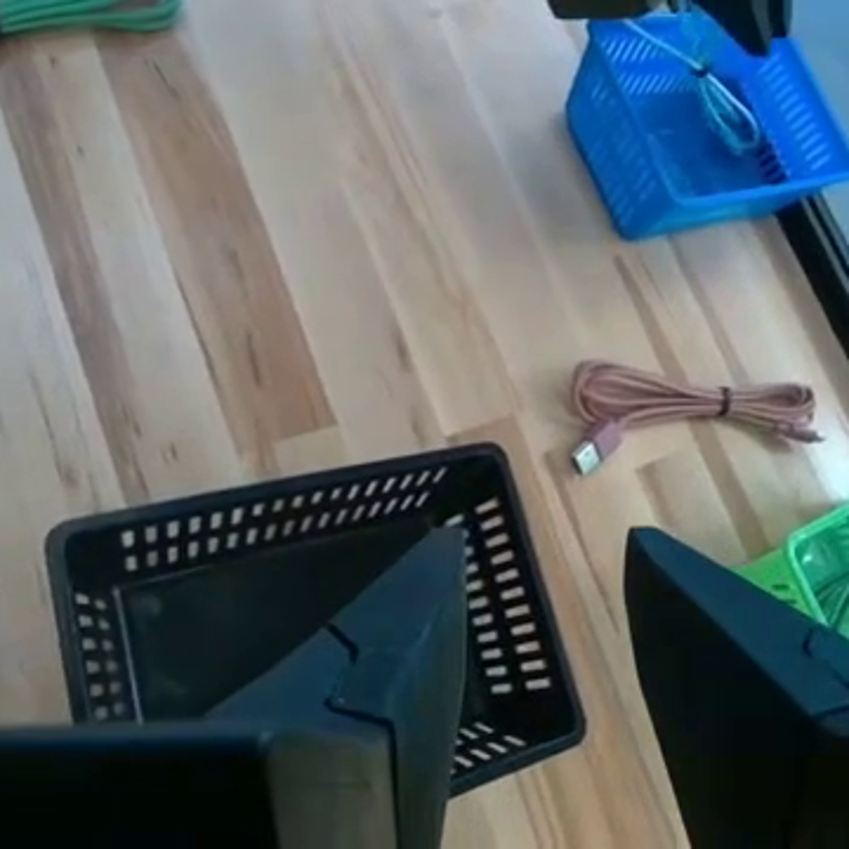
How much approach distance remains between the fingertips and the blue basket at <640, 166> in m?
0.318 m
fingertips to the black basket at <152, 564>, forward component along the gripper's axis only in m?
0.137 m
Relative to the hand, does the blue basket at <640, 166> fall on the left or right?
right
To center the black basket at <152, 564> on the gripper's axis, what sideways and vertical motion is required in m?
0.127 m to the left, 0.084 m down
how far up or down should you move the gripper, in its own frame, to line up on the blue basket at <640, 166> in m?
0.043 m up
